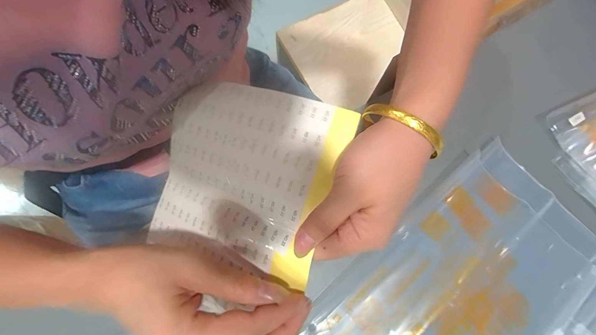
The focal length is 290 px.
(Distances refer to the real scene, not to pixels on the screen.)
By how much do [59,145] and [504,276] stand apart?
1.404ft

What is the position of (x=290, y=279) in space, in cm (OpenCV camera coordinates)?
(-0.6, 8.4, 22.0)

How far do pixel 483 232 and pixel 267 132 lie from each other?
0.884 ft

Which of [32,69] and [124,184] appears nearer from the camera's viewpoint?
[32,69]

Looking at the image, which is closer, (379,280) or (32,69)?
(32,69)

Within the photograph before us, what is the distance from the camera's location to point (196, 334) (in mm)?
166

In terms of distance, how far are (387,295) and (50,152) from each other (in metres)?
0.320

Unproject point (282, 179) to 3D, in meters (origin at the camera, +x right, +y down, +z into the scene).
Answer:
(-0.012, 0.009, 0.227)

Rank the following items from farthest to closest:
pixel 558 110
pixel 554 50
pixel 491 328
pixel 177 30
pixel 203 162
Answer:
pixel 554 50
pixel 558 110
pixel 491 328
pixel 203 162
pixel 177 30

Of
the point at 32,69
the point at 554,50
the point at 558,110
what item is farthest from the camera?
the point at 554,50

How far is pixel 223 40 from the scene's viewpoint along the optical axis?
0.234 m

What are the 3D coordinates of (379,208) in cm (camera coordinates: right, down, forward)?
(5.0, 2.5, 18.0)

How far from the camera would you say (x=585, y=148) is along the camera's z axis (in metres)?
0.335

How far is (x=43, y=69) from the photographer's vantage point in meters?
0.167

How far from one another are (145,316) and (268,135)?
14.5cm

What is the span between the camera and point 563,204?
330mm

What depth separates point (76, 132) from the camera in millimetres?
198

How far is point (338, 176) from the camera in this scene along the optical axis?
7.44 inches

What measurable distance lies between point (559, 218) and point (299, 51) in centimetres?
62.7

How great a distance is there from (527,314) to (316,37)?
2.307 ft

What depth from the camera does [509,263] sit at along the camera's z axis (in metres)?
0.321

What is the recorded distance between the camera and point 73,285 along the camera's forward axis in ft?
0.644

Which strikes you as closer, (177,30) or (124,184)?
(177,30)
